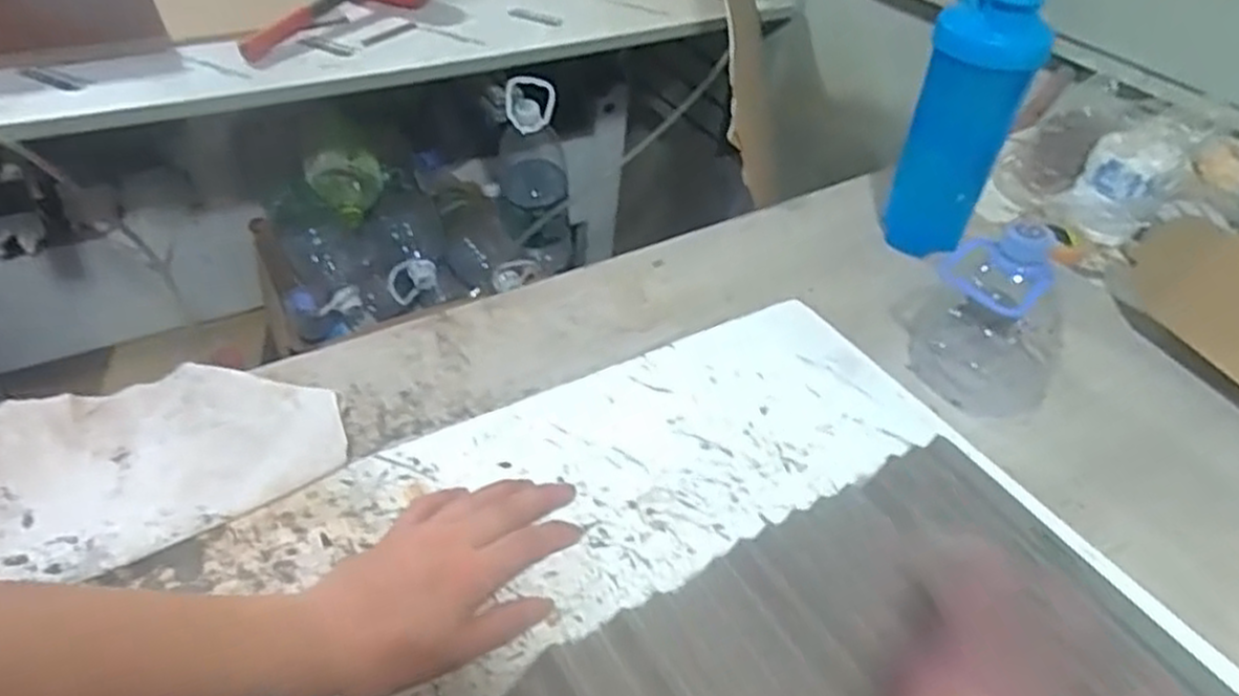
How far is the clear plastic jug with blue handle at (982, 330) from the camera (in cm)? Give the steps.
Edges: (1011, 223), (1011, 416)
Actual size ~ 14.1 cm
Size in pixels = 416 - 223 = 193 px
Focal length ~ 810 px
Depth = focal length * actual size / size in pixels = 810 * 14.1 / 193 = 59.2 cm
